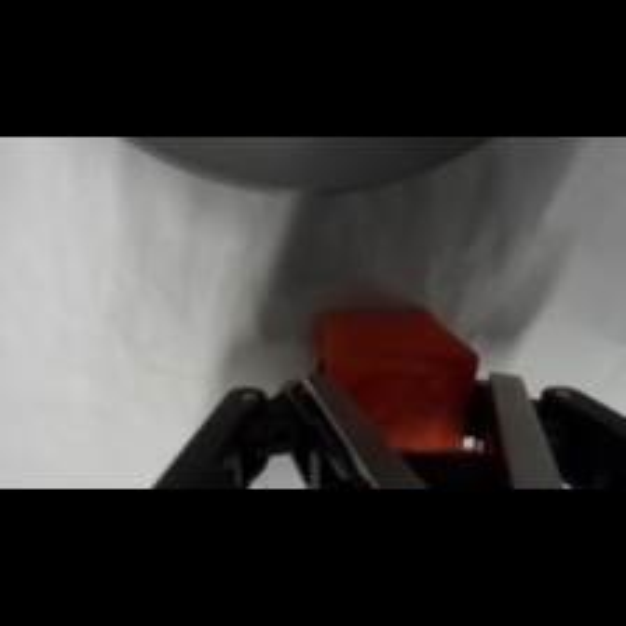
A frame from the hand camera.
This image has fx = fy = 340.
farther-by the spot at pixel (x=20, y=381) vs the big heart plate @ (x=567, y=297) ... not visible
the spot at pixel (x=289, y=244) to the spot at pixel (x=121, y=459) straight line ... 16 cm
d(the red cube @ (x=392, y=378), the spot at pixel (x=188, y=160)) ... 9 cm
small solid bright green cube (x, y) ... not in the image
